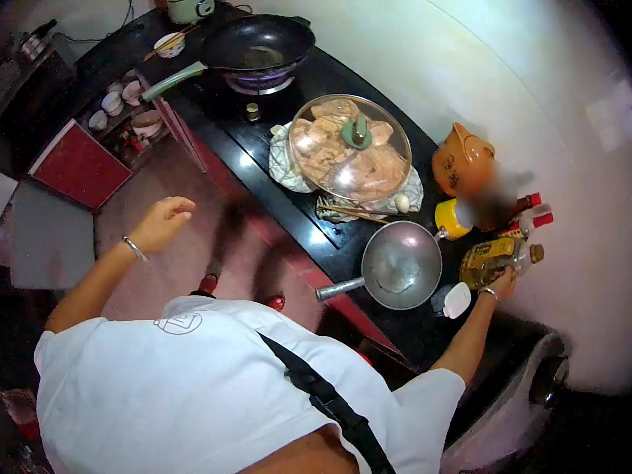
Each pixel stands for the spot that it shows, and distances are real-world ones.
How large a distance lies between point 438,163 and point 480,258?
0.966 feet

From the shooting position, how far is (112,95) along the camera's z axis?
0.80 metres

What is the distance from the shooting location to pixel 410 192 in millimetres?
642

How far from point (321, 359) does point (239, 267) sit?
113.8cm

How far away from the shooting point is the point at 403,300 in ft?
1.81

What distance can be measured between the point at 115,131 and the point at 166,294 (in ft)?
3.53

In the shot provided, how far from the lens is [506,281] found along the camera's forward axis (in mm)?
433

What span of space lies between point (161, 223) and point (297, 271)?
1004 mm

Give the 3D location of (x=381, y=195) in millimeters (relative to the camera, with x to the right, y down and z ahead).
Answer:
(173, -108, 618)

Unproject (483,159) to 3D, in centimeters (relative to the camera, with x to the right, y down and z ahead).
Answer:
(46.0, -20.4, 52.0)

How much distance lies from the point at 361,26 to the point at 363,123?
0.65m

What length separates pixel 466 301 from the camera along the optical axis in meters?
0.54

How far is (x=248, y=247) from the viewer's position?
1.27 meters

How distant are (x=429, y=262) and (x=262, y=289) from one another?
0.97m

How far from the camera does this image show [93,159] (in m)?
0.96

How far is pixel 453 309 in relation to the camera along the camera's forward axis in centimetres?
52.9

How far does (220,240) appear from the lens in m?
1.26

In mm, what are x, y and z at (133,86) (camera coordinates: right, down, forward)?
(-986, -843, 862)
